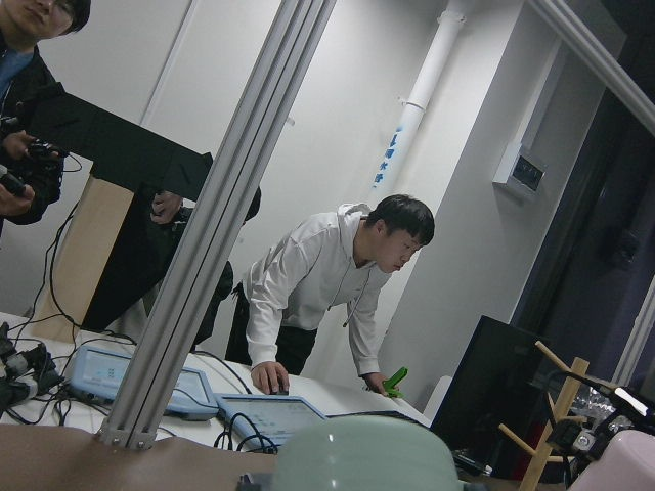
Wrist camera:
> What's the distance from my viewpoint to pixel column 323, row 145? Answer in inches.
Depth: 112.1 in.
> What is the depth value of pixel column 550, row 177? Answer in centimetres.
293.8 cm from the camera.
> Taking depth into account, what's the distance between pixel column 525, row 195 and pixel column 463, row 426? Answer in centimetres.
Roughly 198.2 cm in a straight line.
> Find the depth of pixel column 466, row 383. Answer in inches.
Approximately 40.0 in.
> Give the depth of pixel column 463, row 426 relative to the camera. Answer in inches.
About 42.2 in from the camera.
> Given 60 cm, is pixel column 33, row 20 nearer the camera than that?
Nope.
